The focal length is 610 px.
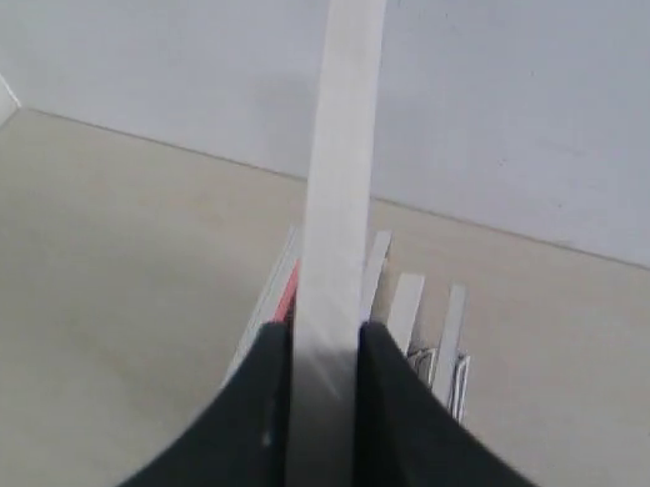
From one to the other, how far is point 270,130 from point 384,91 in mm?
182

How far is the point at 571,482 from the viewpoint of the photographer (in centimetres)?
55.3

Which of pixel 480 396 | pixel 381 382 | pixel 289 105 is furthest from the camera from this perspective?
pixel 289 105

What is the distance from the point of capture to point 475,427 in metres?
0.589

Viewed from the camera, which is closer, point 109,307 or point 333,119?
point 333,119

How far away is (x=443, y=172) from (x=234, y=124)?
26.1cm

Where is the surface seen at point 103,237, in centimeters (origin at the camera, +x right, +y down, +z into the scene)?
(-28.1, -0.8, 78.4)

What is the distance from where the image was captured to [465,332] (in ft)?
2.111

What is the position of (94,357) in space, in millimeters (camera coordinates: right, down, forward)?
(-252, 124, 688)

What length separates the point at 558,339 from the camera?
626 millimetres

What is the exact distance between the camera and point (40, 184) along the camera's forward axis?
85.4cm

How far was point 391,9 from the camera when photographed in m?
0.500

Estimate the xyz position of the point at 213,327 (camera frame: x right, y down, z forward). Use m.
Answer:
(-0.123, 0.093, 0.688)

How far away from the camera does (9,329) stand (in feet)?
2.384

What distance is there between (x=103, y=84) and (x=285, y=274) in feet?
1.551

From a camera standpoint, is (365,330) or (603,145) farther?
(603,145)

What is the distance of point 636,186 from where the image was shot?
562 mm

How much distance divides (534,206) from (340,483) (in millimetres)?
594

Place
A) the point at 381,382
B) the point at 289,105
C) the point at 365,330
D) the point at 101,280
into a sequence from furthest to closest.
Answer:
1. the point at 101,280
2. the point at 289,105
3. the point at 365,330
4. the point at 381,382

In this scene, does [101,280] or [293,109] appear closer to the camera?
[293,109]

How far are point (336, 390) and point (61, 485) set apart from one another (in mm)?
614

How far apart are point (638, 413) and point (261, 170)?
0.502m

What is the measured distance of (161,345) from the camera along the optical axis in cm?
68.5
